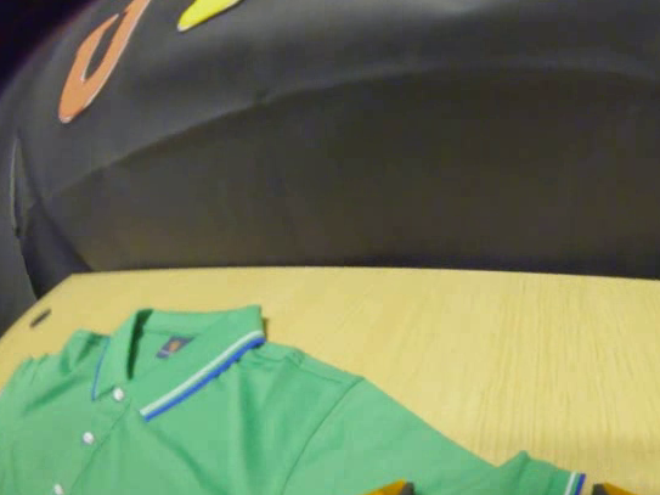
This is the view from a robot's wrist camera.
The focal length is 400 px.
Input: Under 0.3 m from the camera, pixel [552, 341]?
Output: yes
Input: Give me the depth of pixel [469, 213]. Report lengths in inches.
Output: 11.7 in
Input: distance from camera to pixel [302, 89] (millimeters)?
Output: 318 mm
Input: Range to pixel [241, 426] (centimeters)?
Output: 18.8 cm
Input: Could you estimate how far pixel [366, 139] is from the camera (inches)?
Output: 12.2 in
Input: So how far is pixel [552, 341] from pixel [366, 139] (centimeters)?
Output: 22.5 cm
